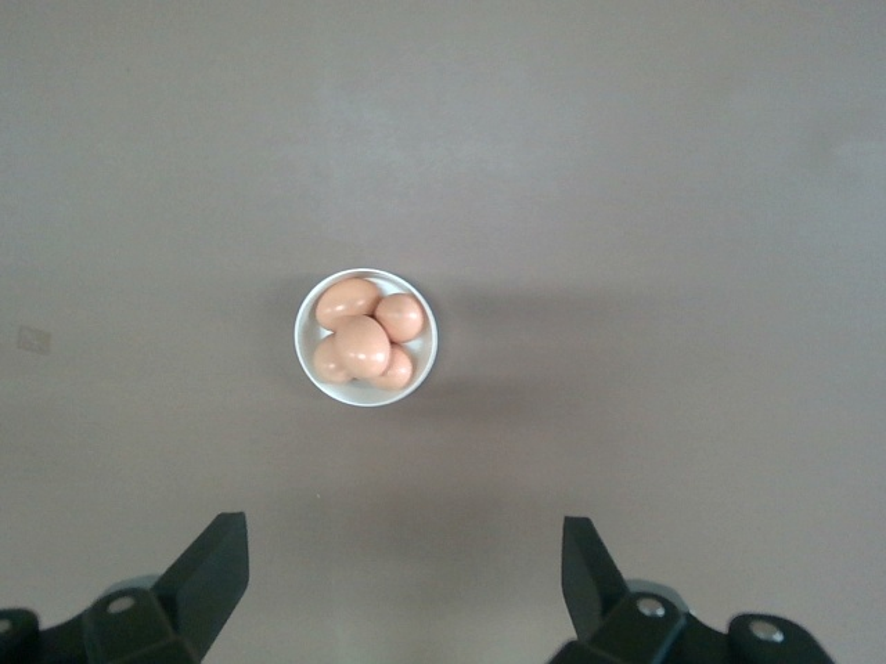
Compared with the gripper, is the bowl near (355,393) farther left? Yes or no?

yes

In the image, does the topmost egg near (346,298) appear to the left of the gripper? Yes or no?

yes

As seen in this image, should the gripper go down or up to get clear of the topmost egg?

down

